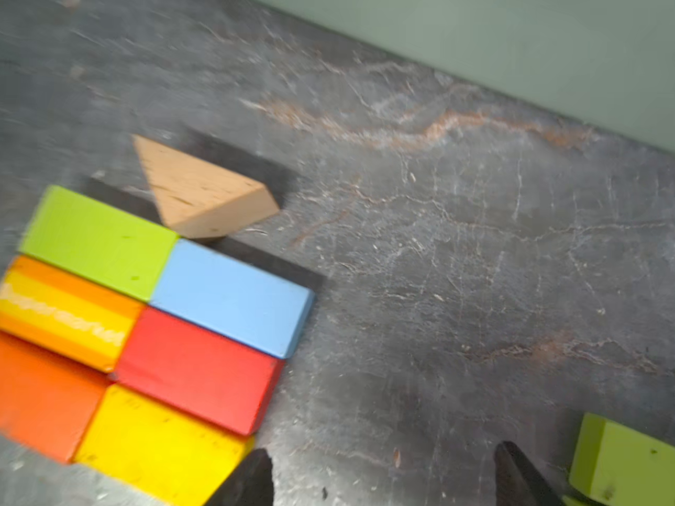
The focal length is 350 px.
The actual distance between the green block @ (83, 237) and the orange block @ (10, 385) is close to 60mm.
Along its longest axis, the green block @ (83, 237) measures 59mm.
The green block @ (83, 237) appears at a camera distance of 148mm.
